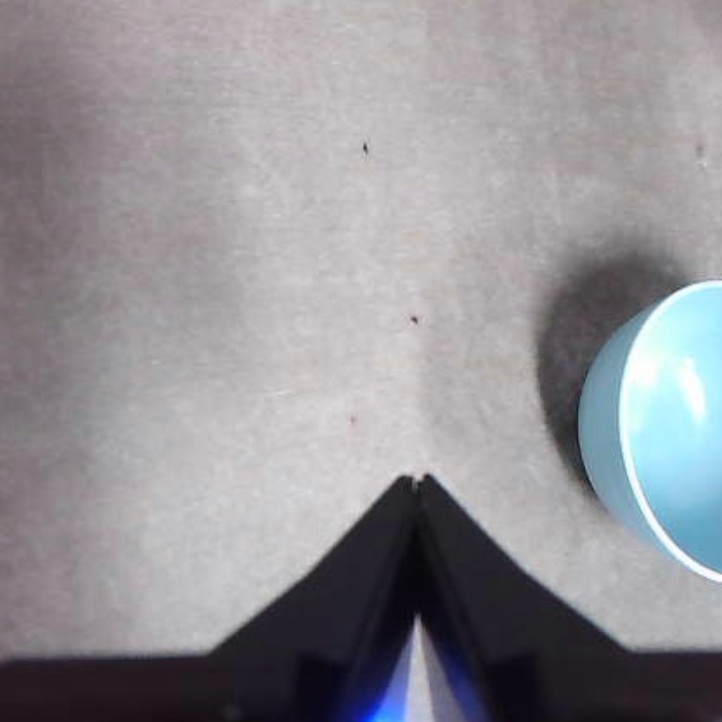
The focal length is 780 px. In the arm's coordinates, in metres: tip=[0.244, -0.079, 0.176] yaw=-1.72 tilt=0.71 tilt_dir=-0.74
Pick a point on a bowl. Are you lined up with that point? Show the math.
Bowl: at (712, 428)
Spot straight below the gripper: (206, 523)
Offset right in the image ~ 0.236 m
Offset up in the image ~ 0.040 m
Image right, in the arm's axes = (cos(yaw), sin(yaw)) = (cos(-1.72), sin(-1.72)) = (-0.149, -0.989)
Image up, in the arm's axes = (-sin(yaw), cos(yaw)) = (0.989, -0.149)
Move = offset right * image right + offset up * image up = 0.236 * (-0.149, -0.989) + 0.040 * (0.989, -0.149) = (0.004, -0.239) m
Goal = tip + move = (0.244, -0.079) + (0.004, -0.239) = (0.248, -0.318) m
Distance to move = sqrt(0.004**2 + (-0.239)**2) = 0.239 m
Lined up (within 0.02 m)? 0.239 >= 0.02, so no
